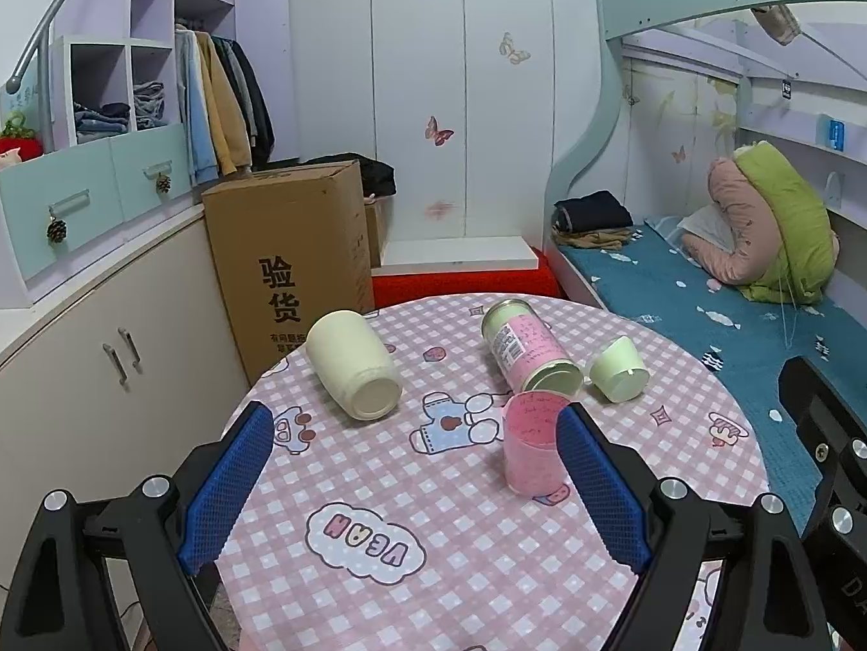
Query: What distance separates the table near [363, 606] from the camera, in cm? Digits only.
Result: 20.9
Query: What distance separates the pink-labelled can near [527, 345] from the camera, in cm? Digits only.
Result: 37.2
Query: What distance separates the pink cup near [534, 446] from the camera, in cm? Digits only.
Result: 25.9
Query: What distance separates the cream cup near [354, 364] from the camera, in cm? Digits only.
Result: 36.2
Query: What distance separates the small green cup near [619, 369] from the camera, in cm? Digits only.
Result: 35.2
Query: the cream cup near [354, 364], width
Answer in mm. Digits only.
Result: 72
